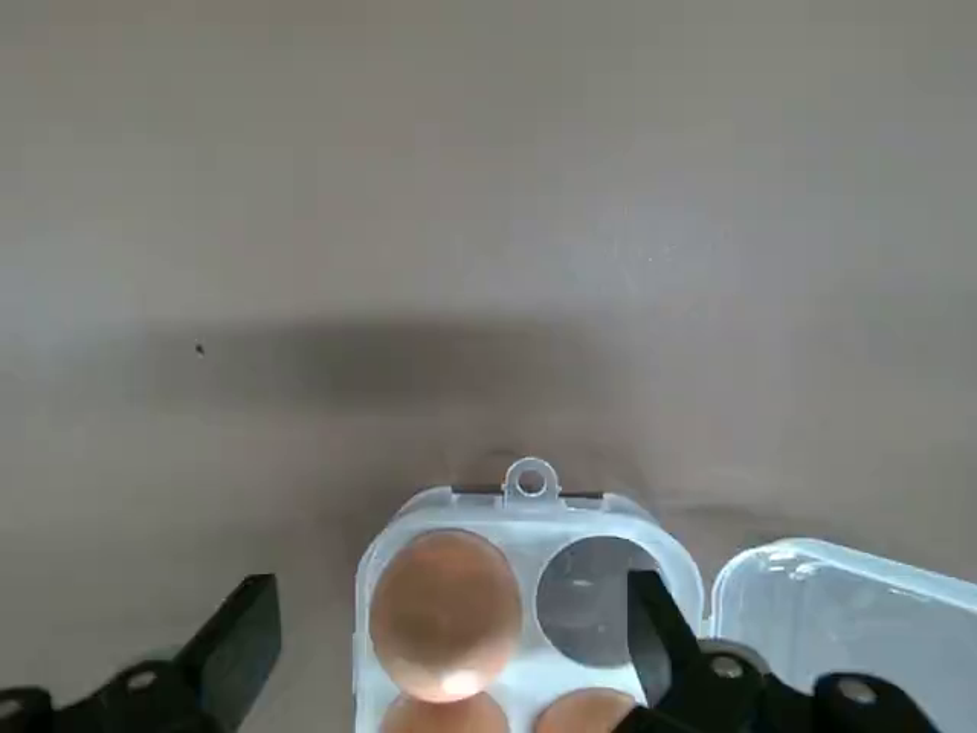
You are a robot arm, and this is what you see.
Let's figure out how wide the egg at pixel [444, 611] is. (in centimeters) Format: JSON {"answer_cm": 4.2}
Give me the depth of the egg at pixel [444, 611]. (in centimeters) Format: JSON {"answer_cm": 15.8}
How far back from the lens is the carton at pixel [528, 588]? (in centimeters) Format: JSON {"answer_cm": 17.9}
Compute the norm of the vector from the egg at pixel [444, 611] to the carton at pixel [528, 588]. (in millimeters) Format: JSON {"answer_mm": 32}
